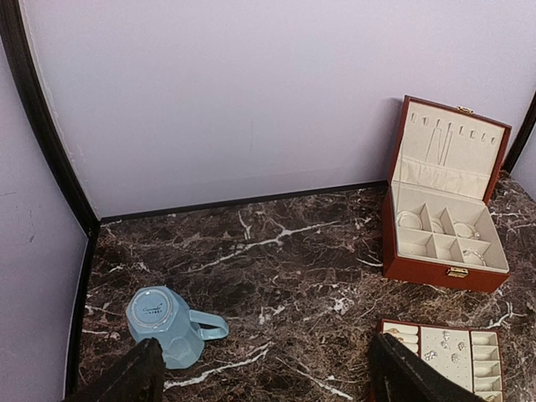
Q: The cream-lined tray at pixel (464, 355) within 19 centimeters of the fingers' ends?
A: no
